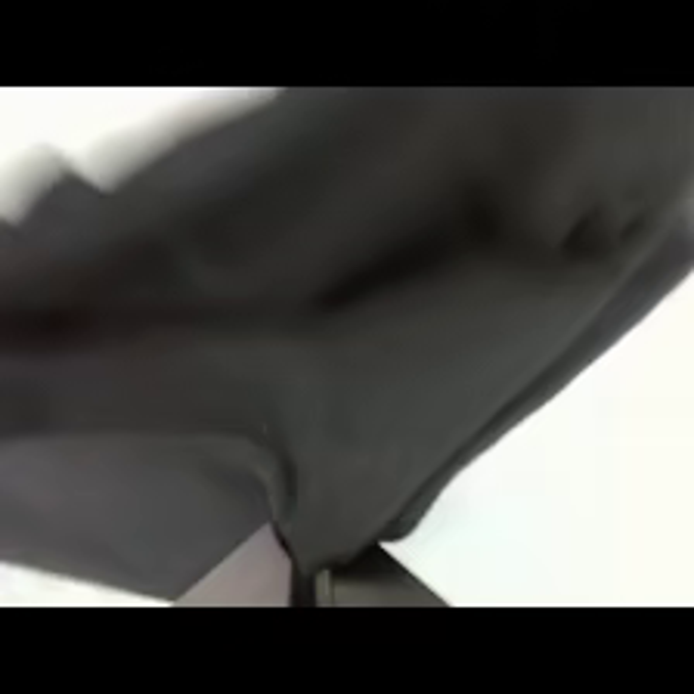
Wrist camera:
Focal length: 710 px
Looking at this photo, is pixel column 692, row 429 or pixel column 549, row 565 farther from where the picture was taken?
pixel column 549, row 565
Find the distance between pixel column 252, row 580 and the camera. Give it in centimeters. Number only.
14.2
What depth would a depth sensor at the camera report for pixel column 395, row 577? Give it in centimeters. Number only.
14.3
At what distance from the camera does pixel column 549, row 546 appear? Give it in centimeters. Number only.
34.2
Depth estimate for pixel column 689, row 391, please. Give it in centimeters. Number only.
29.7
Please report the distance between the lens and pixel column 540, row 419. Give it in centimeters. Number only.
33.2
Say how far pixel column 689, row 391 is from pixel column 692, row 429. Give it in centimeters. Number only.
1.6
